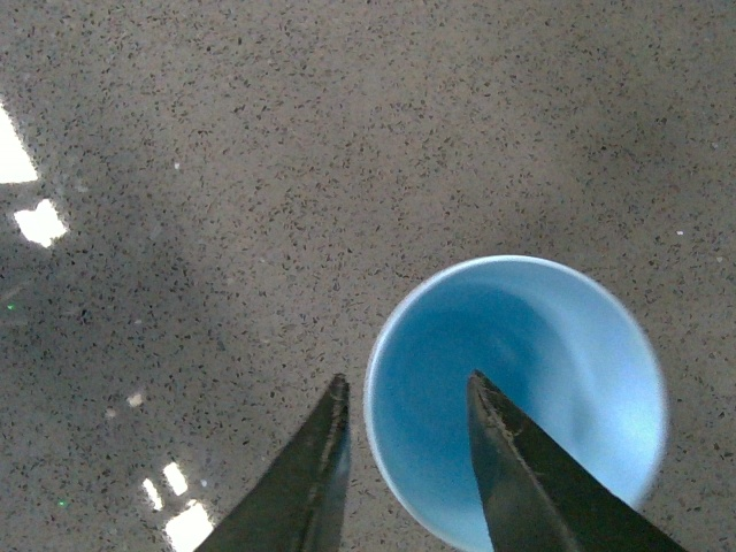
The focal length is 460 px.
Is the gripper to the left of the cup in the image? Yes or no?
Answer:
Yes
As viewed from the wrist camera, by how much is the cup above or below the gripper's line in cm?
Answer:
Down: 4.3 cm
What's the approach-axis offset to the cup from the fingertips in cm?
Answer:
Roughly 4.1 cm
